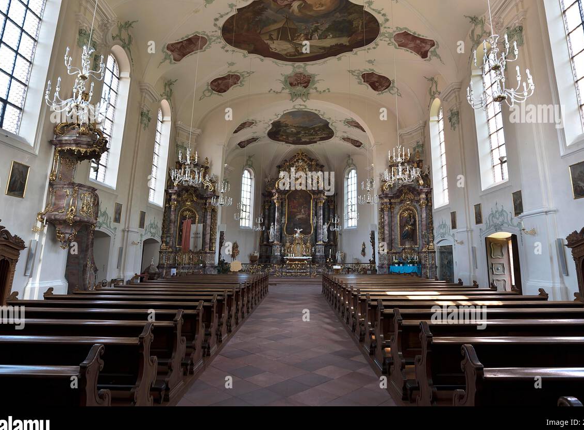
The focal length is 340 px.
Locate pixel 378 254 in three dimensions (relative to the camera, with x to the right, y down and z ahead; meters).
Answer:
(4.44, 2.00, 17.21)

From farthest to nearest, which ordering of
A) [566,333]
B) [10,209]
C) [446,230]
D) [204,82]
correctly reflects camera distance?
[204,82]
[446,230]
[10,209]
[566,333]

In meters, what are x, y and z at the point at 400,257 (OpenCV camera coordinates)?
(5.16, 2.00, 15.90)

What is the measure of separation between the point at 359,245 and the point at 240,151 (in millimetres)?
10524

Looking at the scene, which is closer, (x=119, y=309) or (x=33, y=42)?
(x=119, y=309)

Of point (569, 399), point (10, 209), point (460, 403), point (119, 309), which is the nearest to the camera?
point (569, 399)

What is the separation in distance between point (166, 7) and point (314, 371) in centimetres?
1199

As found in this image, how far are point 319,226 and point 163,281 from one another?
16.7 meters

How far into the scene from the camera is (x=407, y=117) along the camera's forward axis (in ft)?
54.9

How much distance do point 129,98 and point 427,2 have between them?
1044 cm

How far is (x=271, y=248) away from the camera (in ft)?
81.8

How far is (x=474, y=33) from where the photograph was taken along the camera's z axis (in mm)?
10530

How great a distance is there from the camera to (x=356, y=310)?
19.6 ft

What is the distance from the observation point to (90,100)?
9353mm

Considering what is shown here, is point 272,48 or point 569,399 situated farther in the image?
point 272,48

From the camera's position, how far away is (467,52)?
36.5 feet

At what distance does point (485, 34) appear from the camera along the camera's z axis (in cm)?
985

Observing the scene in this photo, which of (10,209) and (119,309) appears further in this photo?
(10,209)

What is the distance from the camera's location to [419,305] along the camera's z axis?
4620 millimetres

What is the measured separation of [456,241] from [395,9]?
8296 mm

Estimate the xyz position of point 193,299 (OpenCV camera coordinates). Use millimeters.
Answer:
(-1454, 1255, 5151)

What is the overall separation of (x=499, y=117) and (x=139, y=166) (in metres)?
12.1

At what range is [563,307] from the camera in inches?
176
